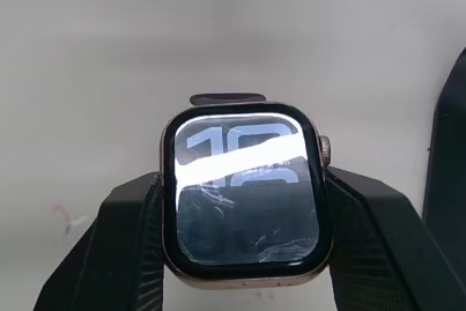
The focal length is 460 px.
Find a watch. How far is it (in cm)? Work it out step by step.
Pixel: (244, 160)
Edges: (164, 192), (324, 188)
Size in pixels = √((324 - 164)² + (192 - 188)²) = 160 px
Real size ≈ 3.2 cm
Depth = focal length · real size / size in pixels = 460 · 3.2 / 160 = 9.2 cm
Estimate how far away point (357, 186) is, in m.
0.083
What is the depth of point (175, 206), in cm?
9.0
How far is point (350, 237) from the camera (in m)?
0.080
